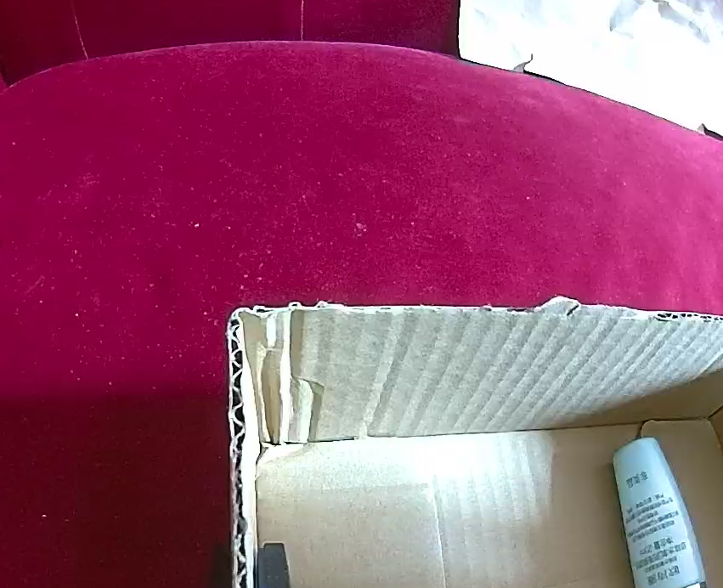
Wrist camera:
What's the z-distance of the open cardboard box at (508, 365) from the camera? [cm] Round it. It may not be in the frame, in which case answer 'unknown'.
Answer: 14cm.
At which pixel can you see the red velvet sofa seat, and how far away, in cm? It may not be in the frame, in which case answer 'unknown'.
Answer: (49, 314), 19cm
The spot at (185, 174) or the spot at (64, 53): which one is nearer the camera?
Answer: The spot at (185, 174).
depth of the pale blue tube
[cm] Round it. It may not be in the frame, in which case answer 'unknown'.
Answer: 13cm.
